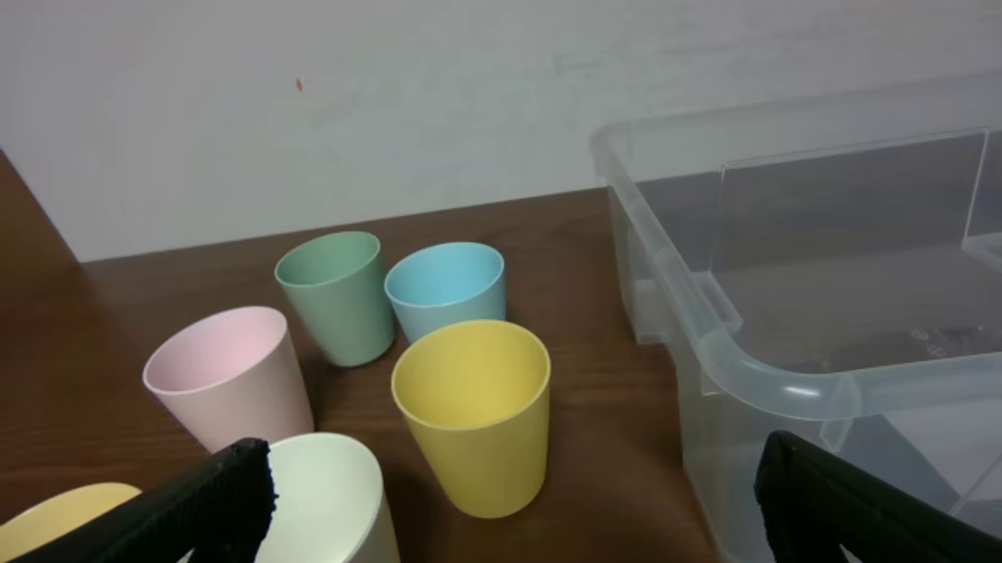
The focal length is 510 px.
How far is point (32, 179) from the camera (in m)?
0.578
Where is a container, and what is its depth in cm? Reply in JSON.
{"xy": [808, 208], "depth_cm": 39.6}
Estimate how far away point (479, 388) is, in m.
0.288
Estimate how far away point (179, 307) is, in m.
0.502
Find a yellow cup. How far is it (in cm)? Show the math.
Pixel: (472, 374)
Edges: (471, 321), (471, 515)
Span in pixels = 515 - 321 = 194 px
Actual span ≈ 10.1 cm
Distance = focal length · actual span / span in pixels = 510 · 10.1 / 194 = 26.6 cm
